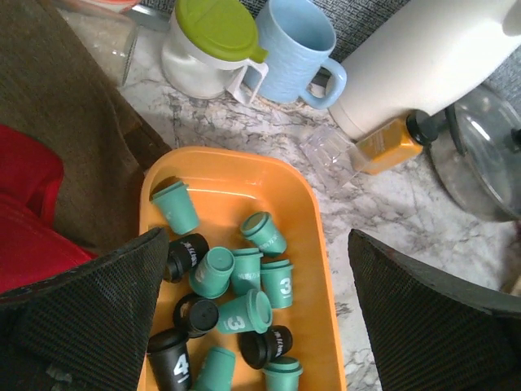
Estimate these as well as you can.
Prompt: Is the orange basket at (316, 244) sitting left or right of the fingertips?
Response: To center on the orange basket, the arm must translate right.

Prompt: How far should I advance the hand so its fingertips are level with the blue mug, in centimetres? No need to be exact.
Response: Projected onto the approach axis, the distance from the fingertips to the blue mug comes to 26 cm.

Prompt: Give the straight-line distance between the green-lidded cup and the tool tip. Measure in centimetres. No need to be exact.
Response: From the fingertips, the distance to the green-lidded cup comes to 22 cm.

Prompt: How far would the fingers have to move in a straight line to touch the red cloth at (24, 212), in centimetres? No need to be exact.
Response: The gap between the jaw tips and the red cloth is about 16 cm.

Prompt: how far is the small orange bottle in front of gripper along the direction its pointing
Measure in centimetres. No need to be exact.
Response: The remaining forward travel before the fingers are even with the small orange bottle is 23 cm.

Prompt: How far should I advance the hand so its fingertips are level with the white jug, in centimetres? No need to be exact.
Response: Counting only the direction the gripper points, the white jug is ahead of the jaw tips by 25 cm.

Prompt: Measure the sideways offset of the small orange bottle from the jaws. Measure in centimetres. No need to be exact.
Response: The TCP must translate sideways to align with the small orange bottle, by 16 cm right.

